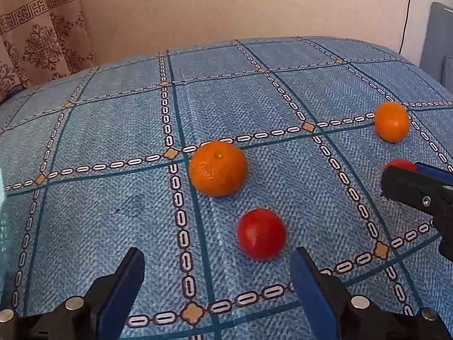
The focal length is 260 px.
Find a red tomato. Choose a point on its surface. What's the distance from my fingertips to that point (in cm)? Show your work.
Where the fingertips would meet: pixel (214, 253), depth ≈ 13.1 cm
Red tomato: pixel (260, 230), depth ≈ 13.7 cm
Ahead = object depth − fingertip depth = 13.7 − 13.1 = 0.6 cm
Right of the fingertips ≈ 2.5 cm
Down from the fingertips ≈ -1.1 cm
Total distance = √(ahead² + right² + down²) = √(0.6² + 2.5² + (-1.1)²) = 2.8 cm
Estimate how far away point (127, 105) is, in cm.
26.7
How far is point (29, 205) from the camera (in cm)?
18.2
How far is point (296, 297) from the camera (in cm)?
13.1
